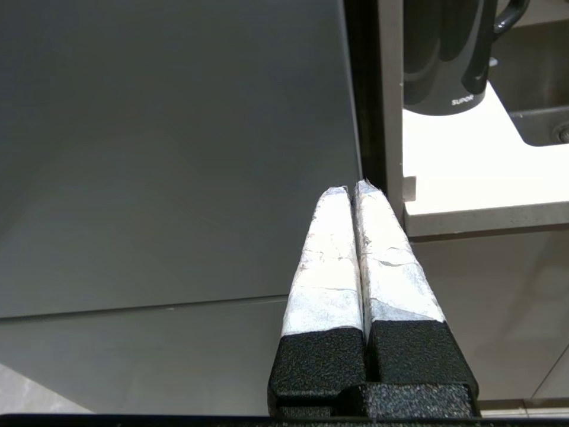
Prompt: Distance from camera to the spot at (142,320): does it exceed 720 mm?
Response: No.

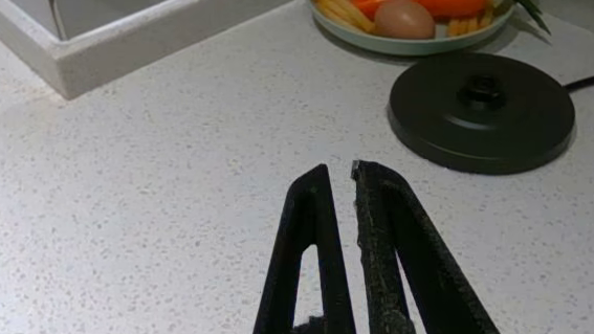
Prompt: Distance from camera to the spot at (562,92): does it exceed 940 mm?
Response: No.

